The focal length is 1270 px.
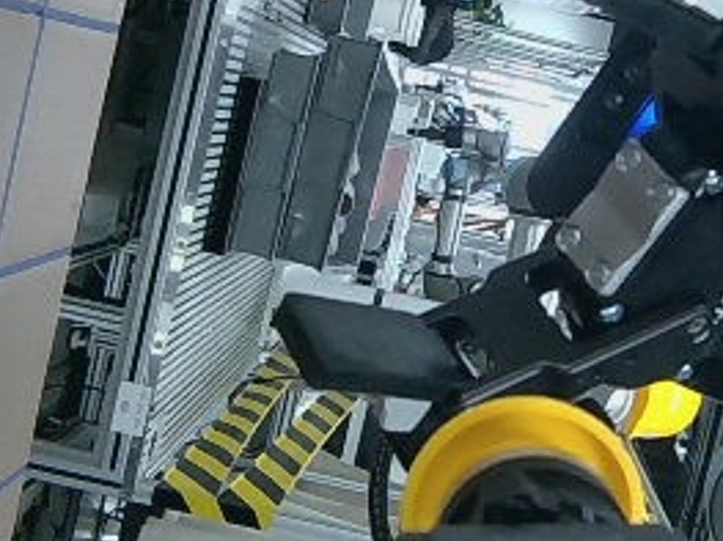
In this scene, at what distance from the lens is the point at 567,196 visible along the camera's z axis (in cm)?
33.7

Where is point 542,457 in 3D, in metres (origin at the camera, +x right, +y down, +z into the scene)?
(0.027, 0.027, 0.187)

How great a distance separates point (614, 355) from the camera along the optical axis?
288mm

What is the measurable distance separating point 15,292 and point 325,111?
3.525 ft

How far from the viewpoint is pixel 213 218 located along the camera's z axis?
217.8cm

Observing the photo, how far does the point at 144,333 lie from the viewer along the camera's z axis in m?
1.988

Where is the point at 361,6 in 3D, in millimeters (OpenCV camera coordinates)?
(0, -529, 2540)

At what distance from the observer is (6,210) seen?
1.168m

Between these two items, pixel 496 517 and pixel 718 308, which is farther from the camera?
pixel 718 308

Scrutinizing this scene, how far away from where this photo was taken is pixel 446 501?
0.188 m

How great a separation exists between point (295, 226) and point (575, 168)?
193.5 centimetres

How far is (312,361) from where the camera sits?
0.932ft

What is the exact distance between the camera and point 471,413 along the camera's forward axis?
0.200 m

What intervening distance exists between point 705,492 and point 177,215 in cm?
150.3

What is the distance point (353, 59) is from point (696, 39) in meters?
2.015

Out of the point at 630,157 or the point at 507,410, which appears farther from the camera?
the point at 630,157

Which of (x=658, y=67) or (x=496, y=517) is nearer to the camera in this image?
(x=496, y=517)

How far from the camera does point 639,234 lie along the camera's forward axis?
29.1 cm

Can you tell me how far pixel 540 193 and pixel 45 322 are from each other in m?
1.097

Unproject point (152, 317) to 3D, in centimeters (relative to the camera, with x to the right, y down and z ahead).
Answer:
(-31.7, 7.0, 198.9)

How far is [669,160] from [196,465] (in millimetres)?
2052
